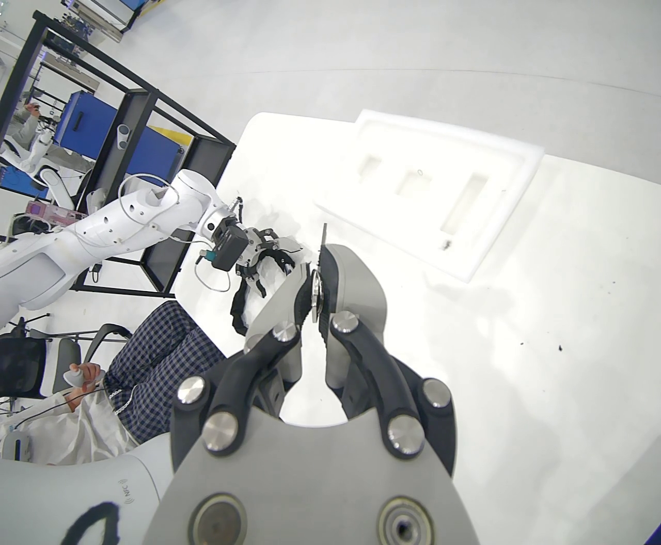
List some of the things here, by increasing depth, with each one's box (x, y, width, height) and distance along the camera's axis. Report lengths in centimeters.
white foam tray: [315, 110, 229, 172], 37.8 cm
black cloth strap: [230, 249, 65, 87], 52.0 cm
blue box: [54, 91, 127, 89], 143.9 cm

